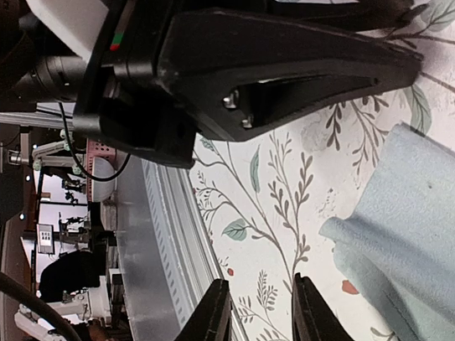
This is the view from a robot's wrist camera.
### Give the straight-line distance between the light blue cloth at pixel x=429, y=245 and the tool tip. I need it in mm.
~62 mm.

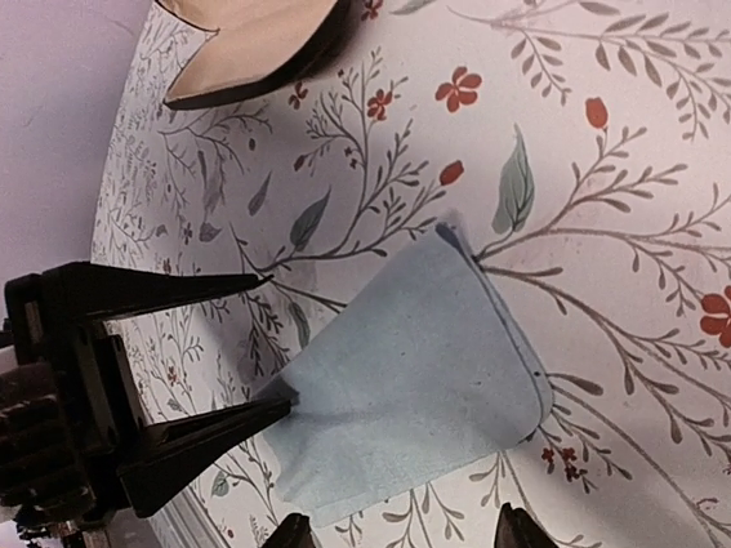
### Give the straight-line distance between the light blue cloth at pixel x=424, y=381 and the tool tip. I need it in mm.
~56 mm.

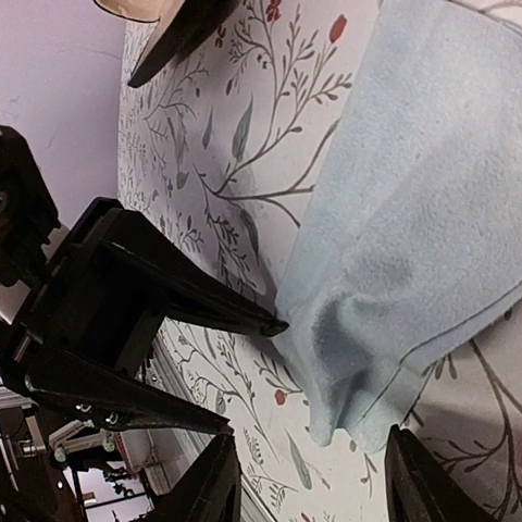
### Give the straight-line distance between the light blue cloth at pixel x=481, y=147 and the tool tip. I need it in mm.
~87 mm.

